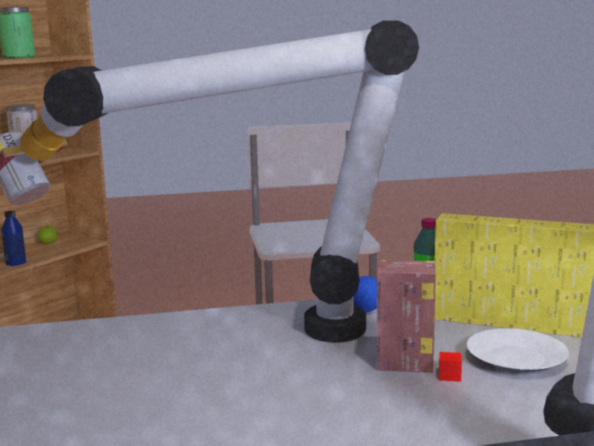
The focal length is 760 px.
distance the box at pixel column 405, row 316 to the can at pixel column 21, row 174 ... 0.68 m
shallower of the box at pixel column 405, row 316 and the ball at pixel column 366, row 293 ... the box
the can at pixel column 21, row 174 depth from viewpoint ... 1.29 m
